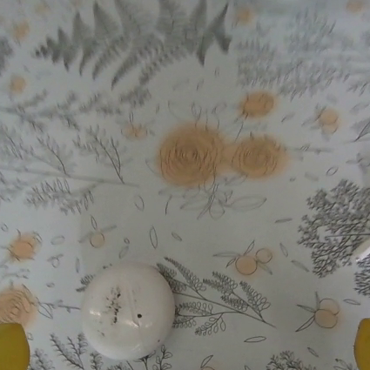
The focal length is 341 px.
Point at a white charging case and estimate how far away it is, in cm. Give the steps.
Position in the image: (128, 311)
Opposite edges: (128, 263), (128, 360)
Size in the image = 360 - 263 = 97 px
True size: about 4.7 cm
Depth = focal length * true size / size in the image = 341 * 4.7 / 97 = 16.5 cm
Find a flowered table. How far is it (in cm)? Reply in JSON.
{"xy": [37, 132], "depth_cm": 24.2}
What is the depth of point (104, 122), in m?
0.24
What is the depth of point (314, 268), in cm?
18.2
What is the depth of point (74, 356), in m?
0.18
